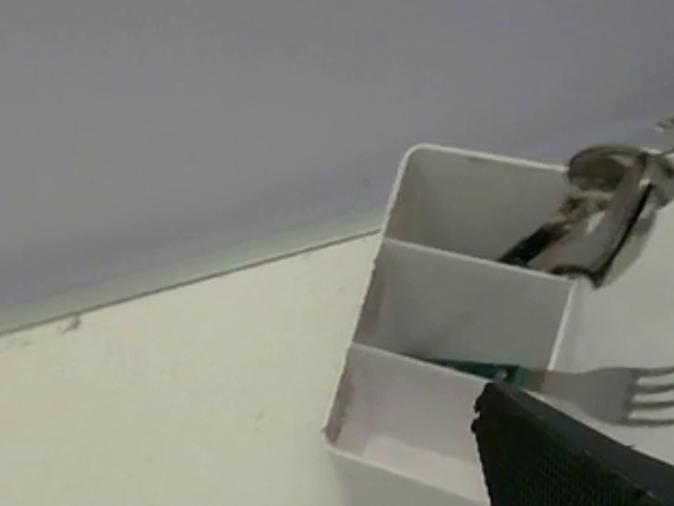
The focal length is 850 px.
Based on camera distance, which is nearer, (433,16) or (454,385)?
(454,385)

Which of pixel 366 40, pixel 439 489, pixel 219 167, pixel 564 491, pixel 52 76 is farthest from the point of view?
pixel 219 167

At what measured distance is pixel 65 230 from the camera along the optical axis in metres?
0.568

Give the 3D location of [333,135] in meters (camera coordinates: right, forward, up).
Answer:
(-0.004, 0.569, 0.077)

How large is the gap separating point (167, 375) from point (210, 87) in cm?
18.2

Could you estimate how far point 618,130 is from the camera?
2.067ft

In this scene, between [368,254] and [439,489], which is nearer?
[439,489]

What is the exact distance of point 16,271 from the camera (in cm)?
58.4

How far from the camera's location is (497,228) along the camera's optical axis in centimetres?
45.0

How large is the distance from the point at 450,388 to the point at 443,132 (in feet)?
0.765

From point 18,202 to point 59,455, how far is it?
167 mm

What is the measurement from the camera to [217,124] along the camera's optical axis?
0.536 m

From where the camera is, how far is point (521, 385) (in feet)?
1.308

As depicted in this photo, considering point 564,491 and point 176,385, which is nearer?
point 564,491

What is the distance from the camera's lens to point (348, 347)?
41.7cm

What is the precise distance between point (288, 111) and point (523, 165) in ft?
0.583

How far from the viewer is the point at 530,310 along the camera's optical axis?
1.380 ft

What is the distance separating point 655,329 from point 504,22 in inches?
8.00

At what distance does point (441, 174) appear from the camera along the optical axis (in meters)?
0.445

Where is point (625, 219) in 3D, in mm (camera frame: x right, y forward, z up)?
(115, 357, 13)

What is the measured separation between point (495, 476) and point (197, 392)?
1.310 ft

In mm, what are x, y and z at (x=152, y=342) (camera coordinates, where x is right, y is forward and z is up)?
(-123, 552, -59)

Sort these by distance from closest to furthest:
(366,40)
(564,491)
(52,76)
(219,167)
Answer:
1. (564,491)
2. (52,76)
3. (366,40)
4. (219,167)
